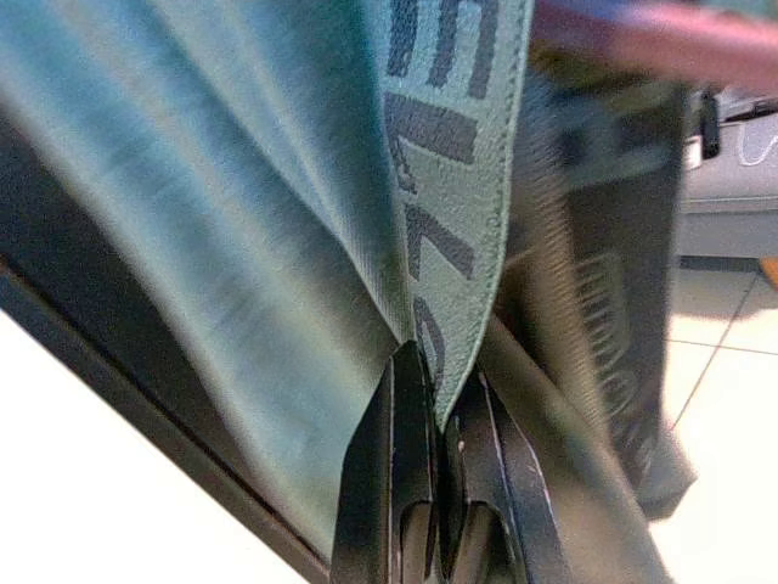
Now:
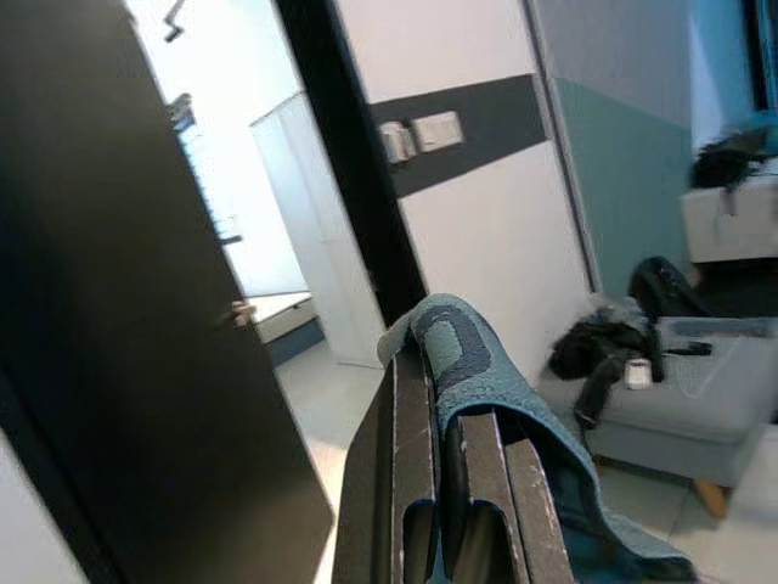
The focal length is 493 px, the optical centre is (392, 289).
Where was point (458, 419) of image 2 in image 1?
on the gripper
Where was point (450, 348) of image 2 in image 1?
moved
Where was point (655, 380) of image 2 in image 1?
[708, 155]
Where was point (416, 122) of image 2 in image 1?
out of view
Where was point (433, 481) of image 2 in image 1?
on the gripper
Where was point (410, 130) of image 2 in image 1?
out of view
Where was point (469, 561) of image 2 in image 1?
on the gripper
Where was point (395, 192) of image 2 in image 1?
out of view
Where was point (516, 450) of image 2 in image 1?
on the gripper
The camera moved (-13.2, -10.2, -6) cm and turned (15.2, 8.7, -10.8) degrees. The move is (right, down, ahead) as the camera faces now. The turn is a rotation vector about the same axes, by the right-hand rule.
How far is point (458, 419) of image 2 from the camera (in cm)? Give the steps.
Match in image 1: it moves with the camera, so can't triangulate
Depth by eye ≈ 7.4 cm
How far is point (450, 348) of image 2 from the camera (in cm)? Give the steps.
Match in image 1: it moved, so can't triangulate
Depth by eye ≈ 8.7 cm
